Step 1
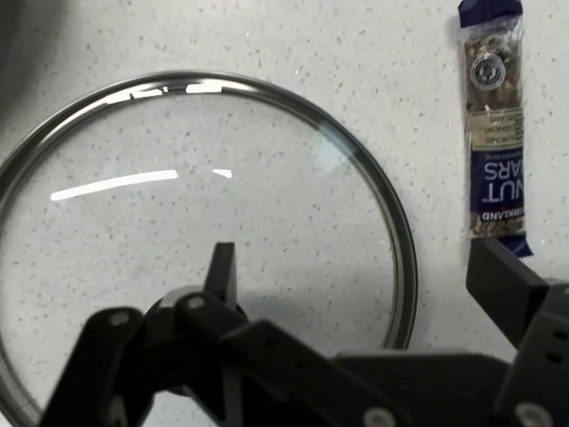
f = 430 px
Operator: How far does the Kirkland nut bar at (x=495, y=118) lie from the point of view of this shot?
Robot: It's roughly 10.4 inches from the lens.
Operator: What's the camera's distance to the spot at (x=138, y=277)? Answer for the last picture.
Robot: The camera is 10.8 inches from the spot at (x=138, y=277).
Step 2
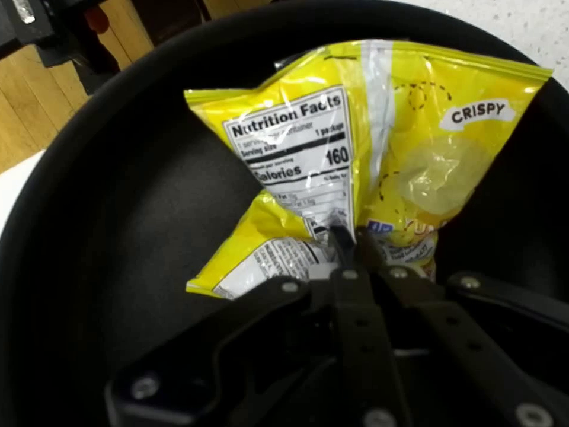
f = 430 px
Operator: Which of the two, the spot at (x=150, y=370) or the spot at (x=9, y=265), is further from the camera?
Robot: The spot at (x=9, y=265) is more distant.
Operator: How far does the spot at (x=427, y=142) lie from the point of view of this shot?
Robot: The camera is 6.0 inches from the spot at (x=427, y=142).
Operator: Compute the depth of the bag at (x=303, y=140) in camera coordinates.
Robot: I'd estimate 5.8 inches.
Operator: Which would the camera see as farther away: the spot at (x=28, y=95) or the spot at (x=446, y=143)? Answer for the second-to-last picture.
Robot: Probably the spot at (x=446, y=143).
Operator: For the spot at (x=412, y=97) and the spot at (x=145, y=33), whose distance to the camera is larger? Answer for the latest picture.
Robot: I'd go with the spot at (x=145, y=33).
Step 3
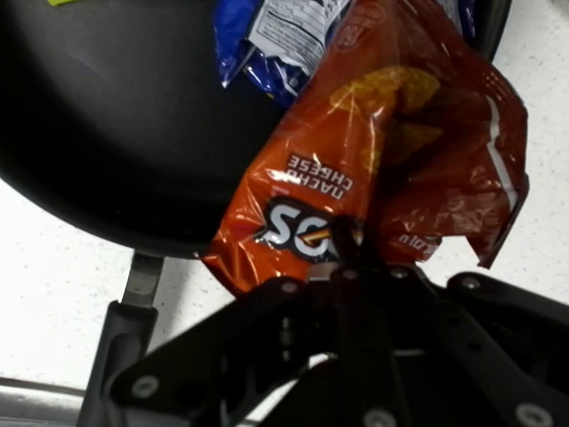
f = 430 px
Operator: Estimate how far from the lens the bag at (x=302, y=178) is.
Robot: The bag at (x=302, y=178) sits about 6.1 inches away.
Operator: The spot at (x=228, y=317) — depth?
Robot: Estimated at 4.2 inches.
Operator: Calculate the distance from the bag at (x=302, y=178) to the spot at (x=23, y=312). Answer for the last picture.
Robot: Somewhere around 9.3 inches.
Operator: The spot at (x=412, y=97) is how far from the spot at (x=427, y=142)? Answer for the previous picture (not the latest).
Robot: Somewhere around 0.7 inches.
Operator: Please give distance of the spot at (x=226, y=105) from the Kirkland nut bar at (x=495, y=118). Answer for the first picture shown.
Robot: My estimate is 6.4 inches.
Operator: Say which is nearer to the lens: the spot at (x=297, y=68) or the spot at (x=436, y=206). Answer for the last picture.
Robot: The spot at (x=436, y=206) is nearer the lens.
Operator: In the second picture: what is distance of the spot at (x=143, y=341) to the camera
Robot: It's about 8.7 inches away.
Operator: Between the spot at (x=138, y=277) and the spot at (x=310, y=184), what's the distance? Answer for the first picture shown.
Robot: ~4.9 inches
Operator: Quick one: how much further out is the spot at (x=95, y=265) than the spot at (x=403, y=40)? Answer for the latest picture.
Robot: The gap is 5.5 inches.
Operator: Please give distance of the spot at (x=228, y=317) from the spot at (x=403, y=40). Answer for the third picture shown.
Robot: It comes to 4.2 inches.
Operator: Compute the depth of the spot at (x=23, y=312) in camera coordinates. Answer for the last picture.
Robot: It's roughly 11.2 inches from the lens.
